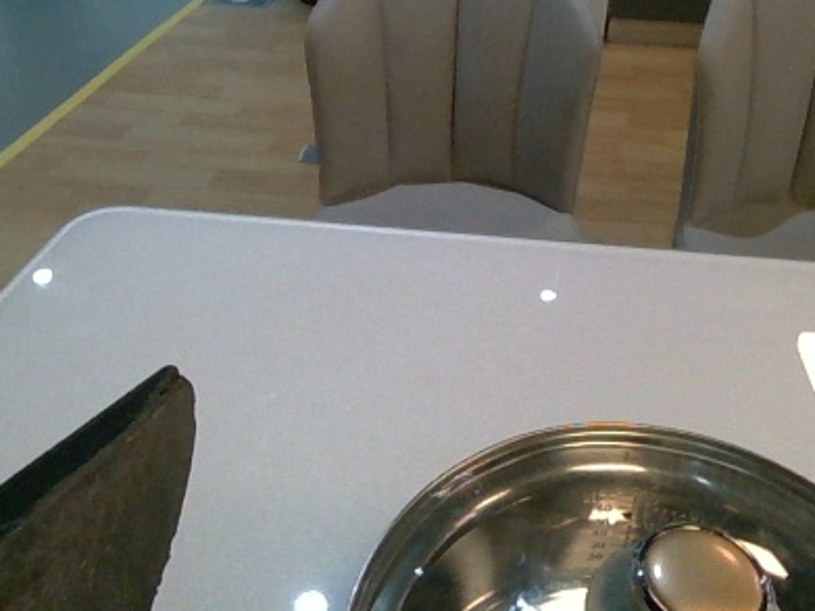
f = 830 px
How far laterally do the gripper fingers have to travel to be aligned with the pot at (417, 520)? left by 2.5 cm
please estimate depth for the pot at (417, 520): approx. 34.9 cm
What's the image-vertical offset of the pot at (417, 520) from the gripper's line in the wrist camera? down by 21.1 cm
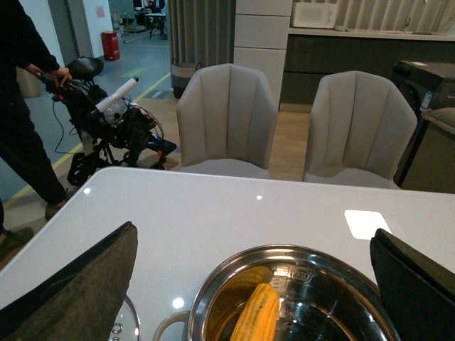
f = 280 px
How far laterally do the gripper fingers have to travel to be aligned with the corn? right by 2.8 cm
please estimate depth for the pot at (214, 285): approx. 34.0 cm
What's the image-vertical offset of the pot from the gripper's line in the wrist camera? down by 21.6 cm
